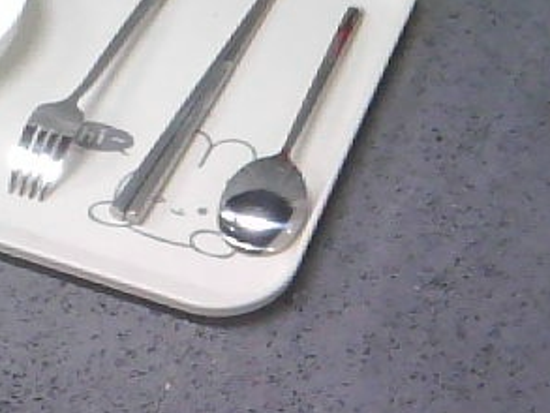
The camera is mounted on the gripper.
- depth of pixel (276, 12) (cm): 50.8
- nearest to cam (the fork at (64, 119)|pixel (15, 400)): pixel (15, 400)
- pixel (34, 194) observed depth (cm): 40.3
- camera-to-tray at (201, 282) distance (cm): 37.3
